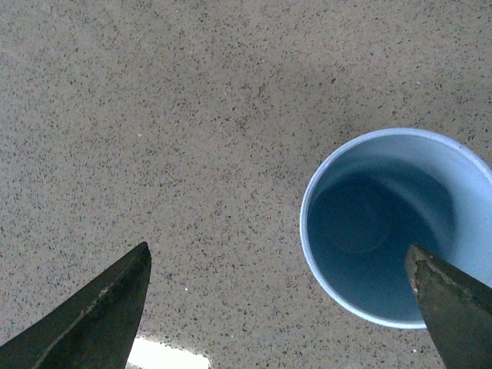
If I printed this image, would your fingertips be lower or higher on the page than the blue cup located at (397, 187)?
lower
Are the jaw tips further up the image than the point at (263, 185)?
no
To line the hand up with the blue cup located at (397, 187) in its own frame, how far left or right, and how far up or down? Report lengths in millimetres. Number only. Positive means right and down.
[90, 29]
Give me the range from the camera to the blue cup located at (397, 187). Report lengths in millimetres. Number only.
198
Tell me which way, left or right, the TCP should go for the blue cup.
right
